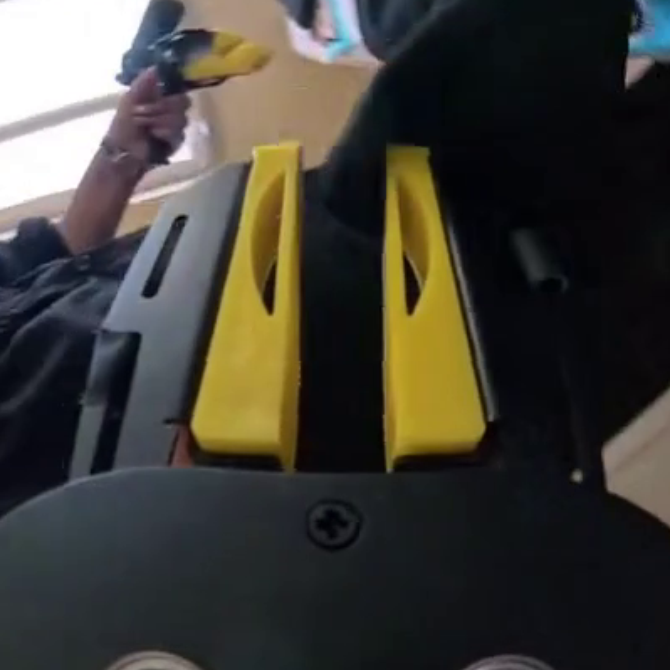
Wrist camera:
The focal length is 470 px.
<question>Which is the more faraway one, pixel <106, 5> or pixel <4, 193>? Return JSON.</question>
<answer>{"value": "pixel <4, 193>"}</answer>
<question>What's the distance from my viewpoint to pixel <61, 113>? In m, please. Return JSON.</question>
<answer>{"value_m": 1.54}</answer>
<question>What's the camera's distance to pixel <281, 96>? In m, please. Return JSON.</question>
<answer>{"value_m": 1.59}</answer>
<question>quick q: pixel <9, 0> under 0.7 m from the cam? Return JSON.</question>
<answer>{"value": false}</answer>
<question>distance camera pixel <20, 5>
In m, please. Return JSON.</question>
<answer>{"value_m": 1.27}</answer>
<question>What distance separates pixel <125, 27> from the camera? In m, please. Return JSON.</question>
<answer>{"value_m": 1.43}</answer>
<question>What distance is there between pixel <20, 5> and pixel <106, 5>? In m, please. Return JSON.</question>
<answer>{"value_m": 0.37}</answer>
